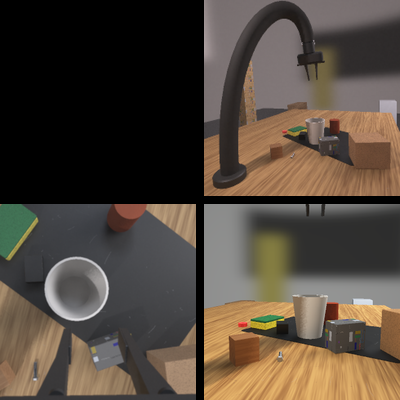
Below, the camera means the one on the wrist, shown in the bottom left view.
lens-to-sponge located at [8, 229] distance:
0.380 m
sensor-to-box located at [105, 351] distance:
0.371 m
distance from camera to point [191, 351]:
0.399 m
